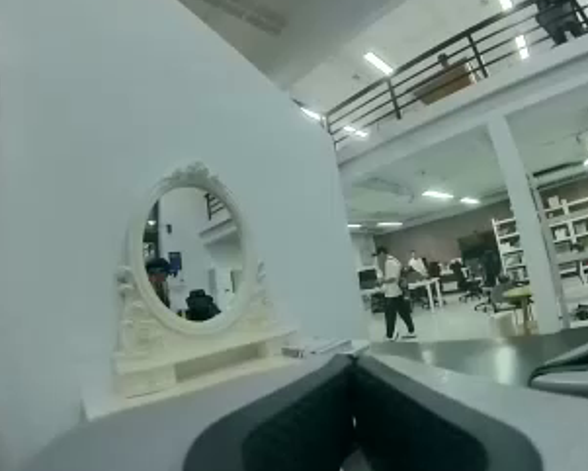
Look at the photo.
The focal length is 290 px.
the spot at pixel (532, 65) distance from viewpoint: 2.1 m
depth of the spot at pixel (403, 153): 3.6 m
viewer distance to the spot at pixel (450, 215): 5.7 m
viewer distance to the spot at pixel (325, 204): 1.9 m
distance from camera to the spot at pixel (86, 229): 1.0 m
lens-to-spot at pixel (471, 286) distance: 4.9 m
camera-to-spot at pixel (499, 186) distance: 5.0 m
